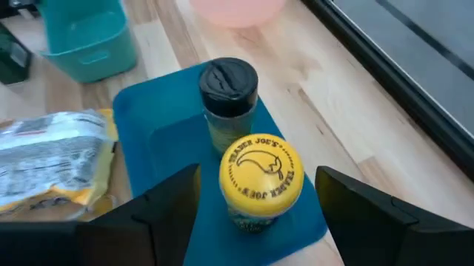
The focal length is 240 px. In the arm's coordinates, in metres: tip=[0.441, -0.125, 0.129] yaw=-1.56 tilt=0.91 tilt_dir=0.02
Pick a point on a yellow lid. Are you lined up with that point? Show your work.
Yellow lid: pixel (262, 172)
Spot straight below the gripper: (258, 192)
Error right in the image ≈ 0.003 m
Error up in the image ≈ 0.012 m
Image right, in the arm's axes = (cos(yaw), sin(yaw)) = (cos(-1.56), sin(-1.56)) = (0.011, -1.000)
Image up, in the arm's axes = (-sin(yaw), cos(yaw)) = (1.000, 0.011)
Move = error right × image right + error up × image up = 0.003 × (0.011, -1.000) + 0.012 × (1.000, 0.011) = (0.012, -0.003) m
Goal = tip + move = (0.441, -0.125) + (0.012, -0.003) = (0.453, -0.128) m
Distance to move = √(0.012² + (-0.003)²) = 0.012 m
Lined up (within 0.02 m)? 0.012 < 0.02, so yes
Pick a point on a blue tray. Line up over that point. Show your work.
Blue tray: pixel (161, 125)
Spot straight below the gripper: (258, 192)
Error right in the image ≈ -0.102 m
Error up in the image ≈ 0.115 m
Image right, in the arm's axes = (cos(yaw), sin(yaw)) = (cos(-1.56), sin(-1.56)) = (0.011, -1.000)
Image up, in the arm's axes = (-sin(yaw), cos(yaw)) = (1.000, 0.011)
Move = error right × image right + error up × image up = -0.102 × (0.011, -1.000) + 0.115 × (1.000, 0.011) = (0.114, 0.103) m
Goal = tip + move = (0.441, -0.125) + (0.114, 0.103) = (0.555, -0.022) m
Distance to move = √(0.114² + 0.103²) = 0.154 m
Already lined up (within 0.02 m)? 0.154 ≥ 0.02, so no
